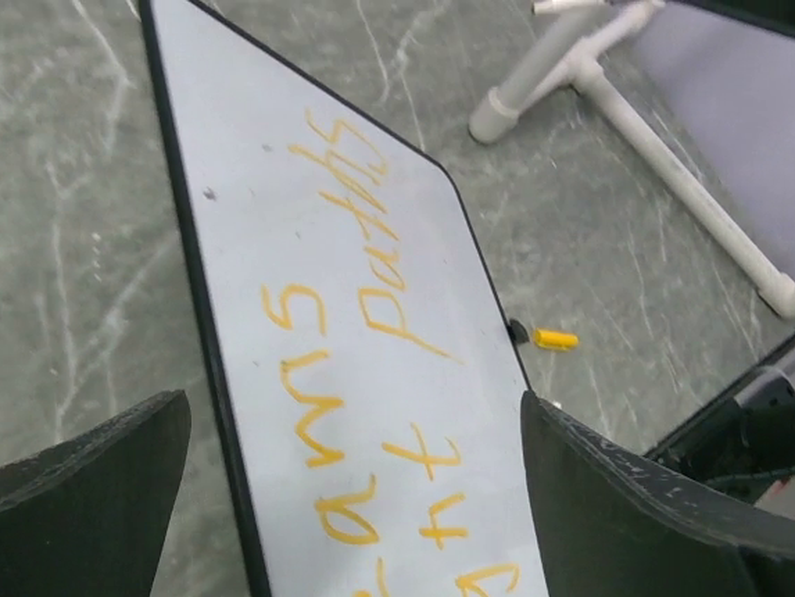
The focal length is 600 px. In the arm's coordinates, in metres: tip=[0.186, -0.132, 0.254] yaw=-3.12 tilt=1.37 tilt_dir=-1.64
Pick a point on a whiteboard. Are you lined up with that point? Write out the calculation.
Whiteboard: at (365, 371)
Where the gripper would land if lowered vertically: (276, 472)
Error right in the image ≈ 0.046 m
Error up in the image ≈ 0.060 m
Image right, in the arm's axes = (cos(yaw), sin(yaw)) = (cos(-3.12), sin(-3.12)) = (-1.000, -0.022)
Image up, in the arm's axes = (-sin(yaw), cos(yaw)) = (0.022, -1.000)
Move = error right × image right + error up × image up = 0.046 × (-1.000, -0.022) + 0.060 × (0.022, -1.000) = (-0.045, -0.061) m
Goal = tip + move = (0.186, -0.132) + (-0.045, -0.061) = (0.141, -0.193) m
Distance to move = √((-0.045)² + (-0.061)²) = 0.076 m
Lined up (within 0.02 m)? 0.076 ≥ 0.02, so no
